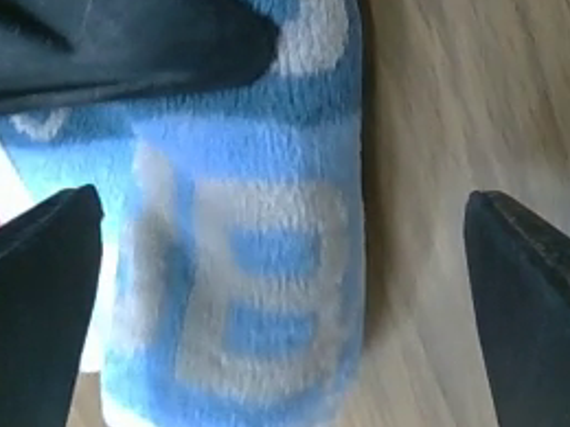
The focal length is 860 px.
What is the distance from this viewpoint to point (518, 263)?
0.11 m

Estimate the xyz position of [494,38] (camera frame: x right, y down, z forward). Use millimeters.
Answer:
(38, -32, 152)

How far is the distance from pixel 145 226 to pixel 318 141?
3.8 cm

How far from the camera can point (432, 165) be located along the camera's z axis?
17.0 centimetres

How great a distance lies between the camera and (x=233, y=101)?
15.0 centimetres

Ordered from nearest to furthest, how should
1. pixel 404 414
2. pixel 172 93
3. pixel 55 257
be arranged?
pixel 55 257 → pixel 172 93 → pixel 404 414

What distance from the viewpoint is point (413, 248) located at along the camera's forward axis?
0.18 metres

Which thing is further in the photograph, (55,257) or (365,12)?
(365,12)

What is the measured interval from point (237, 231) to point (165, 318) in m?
0.02

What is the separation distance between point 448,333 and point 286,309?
0.04 metres

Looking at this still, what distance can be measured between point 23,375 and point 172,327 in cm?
5.1

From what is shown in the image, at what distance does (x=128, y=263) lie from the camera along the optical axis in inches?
6.65

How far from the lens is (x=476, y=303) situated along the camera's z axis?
142 millimetres

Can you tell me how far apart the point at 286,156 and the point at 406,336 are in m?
0.06

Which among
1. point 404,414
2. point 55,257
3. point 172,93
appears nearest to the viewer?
point 55,257

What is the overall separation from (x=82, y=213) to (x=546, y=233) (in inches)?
2.85

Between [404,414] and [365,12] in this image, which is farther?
[404,414]

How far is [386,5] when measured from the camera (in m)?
0.16

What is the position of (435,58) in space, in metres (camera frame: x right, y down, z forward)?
(0.029, -0.030, 0.160)

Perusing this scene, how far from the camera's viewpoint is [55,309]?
12.8 centimetres

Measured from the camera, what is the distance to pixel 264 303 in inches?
6.31

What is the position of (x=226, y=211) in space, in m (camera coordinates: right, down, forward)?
(-0.010, -0.001, 0.157)
